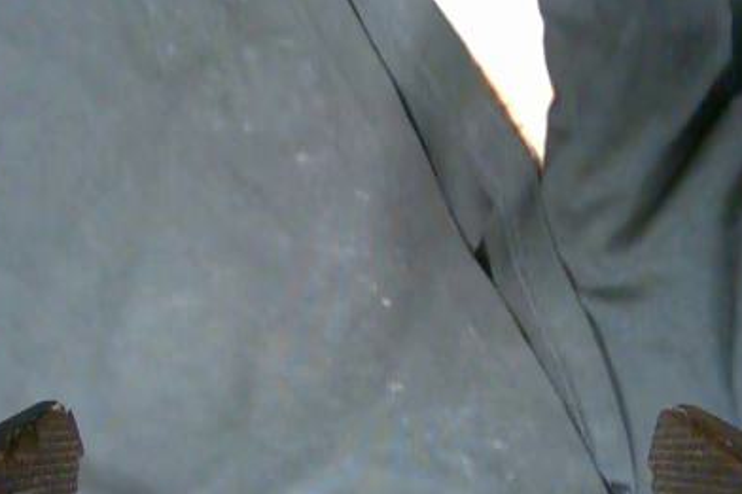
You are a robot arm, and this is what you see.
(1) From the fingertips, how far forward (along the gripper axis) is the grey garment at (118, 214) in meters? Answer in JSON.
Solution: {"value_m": 0.188}
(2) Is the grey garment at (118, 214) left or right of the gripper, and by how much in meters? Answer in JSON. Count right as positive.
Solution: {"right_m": -0.116}
